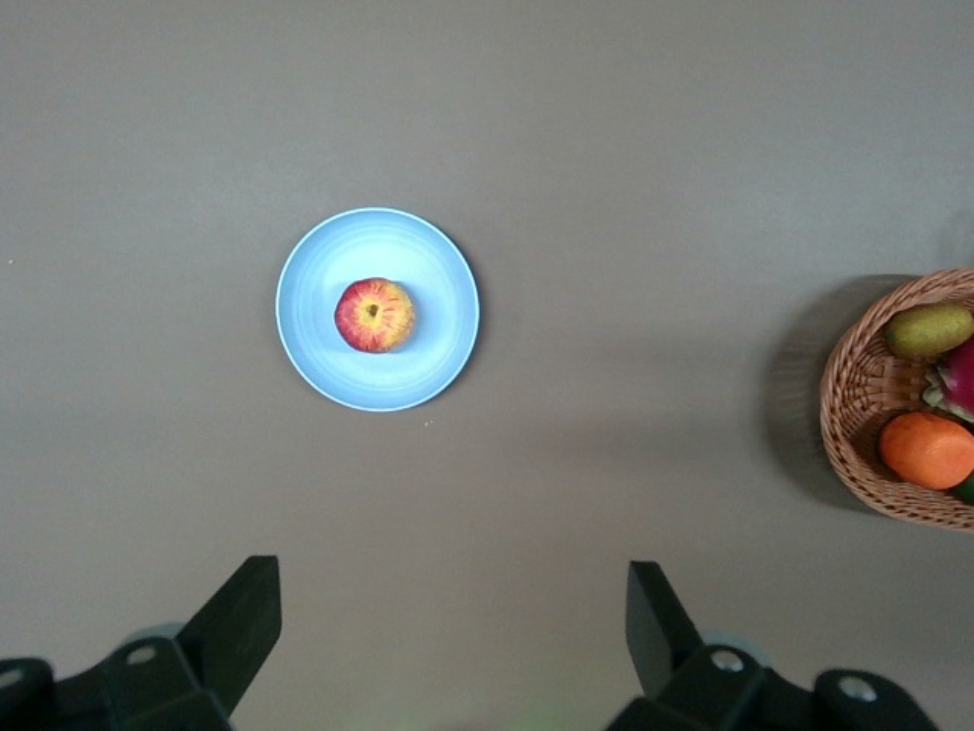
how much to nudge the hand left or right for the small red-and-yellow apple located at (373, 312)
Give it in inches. left by 3.9
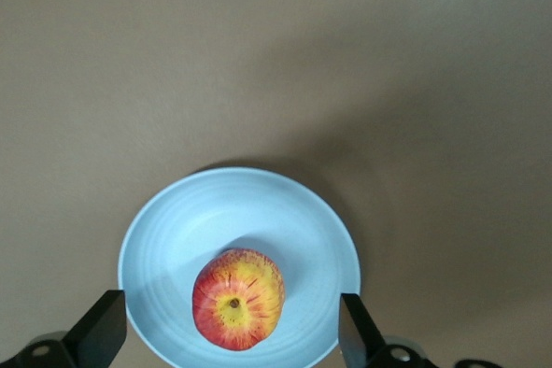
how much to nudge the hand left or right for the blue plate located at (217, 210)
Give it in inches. left by 0.9
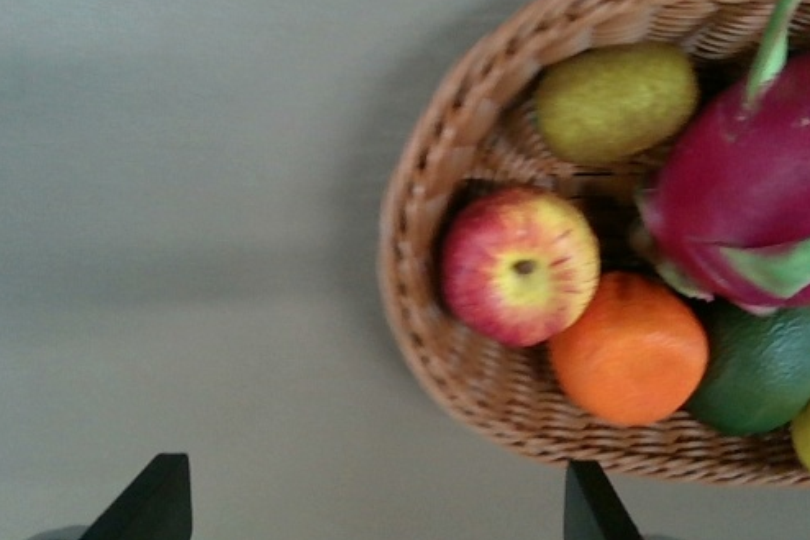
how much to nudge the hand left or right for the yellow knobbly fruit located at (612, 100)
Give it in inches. right by 3.4
